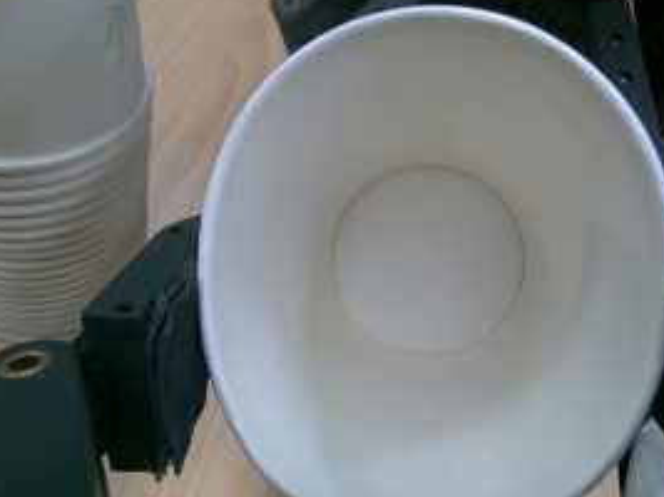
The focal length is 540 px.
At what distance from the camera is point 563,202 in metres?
0.092

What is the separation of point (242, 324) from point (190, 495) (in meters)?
0.133

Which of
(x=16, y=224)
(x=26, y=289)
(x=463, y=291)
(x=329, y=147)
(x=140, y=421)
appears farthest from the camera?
(x=26, y=289)

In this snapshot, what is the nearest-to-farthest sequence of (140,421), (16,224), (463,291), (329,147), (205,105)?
(140,421)
(329,147)
(463,291)
(16,224)
(205,105)

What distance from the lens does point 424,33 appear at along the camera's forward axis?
0.079 m

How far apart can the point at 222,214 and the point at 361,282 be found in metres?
0.045

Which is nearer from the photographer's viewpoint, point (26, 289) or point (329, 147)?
point (329, 147)

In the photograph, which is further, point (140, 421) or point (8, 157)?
point (8, 157)

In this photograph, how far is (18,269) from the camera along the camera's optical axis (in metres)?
0.167

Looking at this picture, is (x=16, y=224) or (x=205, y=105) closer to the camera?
(x=16, y=224)

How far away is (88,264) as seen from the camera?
7.07 inches

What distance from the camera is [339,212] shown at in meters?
0.114

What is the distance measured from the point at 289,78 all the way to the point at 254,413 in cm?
5.1

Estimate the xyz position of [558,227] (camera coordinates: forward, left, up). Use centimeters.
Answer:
(9.5, -4.1, 0.4)

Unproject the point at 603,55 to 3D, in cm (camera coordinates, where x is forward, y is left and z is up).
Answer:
(12.9, -6.7, 4.7)

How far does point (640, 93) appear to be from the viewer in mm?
129

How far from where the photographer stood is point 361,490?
0.082m

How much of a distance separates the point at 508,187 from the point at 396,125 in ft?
0.084

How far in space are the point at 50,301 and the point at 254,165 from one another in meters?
0.134

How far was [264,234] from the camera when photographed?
93 millimetres

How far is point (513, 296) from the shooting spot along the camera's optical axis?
11.4 cm

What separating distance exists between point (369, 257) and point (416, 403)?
3.4 cm

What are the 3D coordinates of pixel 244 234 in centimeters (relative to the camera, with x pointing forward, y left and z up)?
(8.8, 1.4, 0.2)
